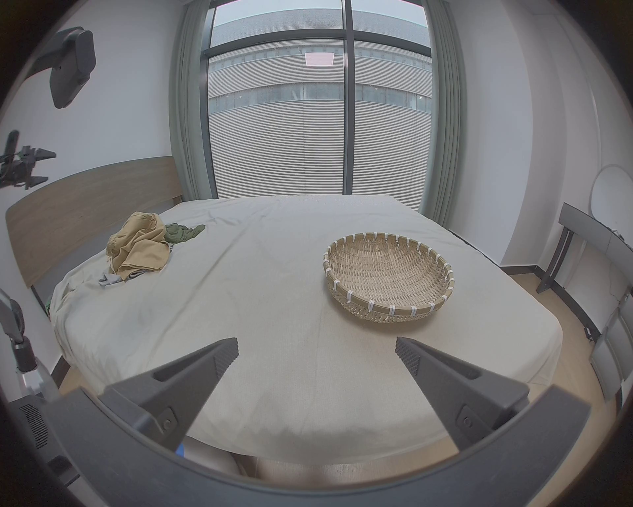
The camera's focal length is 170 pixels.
So how far away from us is pixel column 347, row 370 in this picture? I need it in metres. Use a full sentence.
The range from the camera to pixel column 347, row 370 is 0.219 m.
Measured from the camera, is pixel column 349, row 262 farther than pixel column 451, row 183? Return a boolean.
False
Pixel column 192, row 286 vs pixel column 439, row 145: is the first one farther from the camera? Return a boolean.
False
camera to pixel column 184, row 126 distance pls
I need it in metres. Use a full sentence.
The distance from the camera to pixel column 184, row 126 comes out to 1.099 m.
What distance is pixel column 270, row 198 from the camera at? I need it in metres. Use a full sentence.
From the lens, pixel column 270, row 198 is about 1.291 m away.
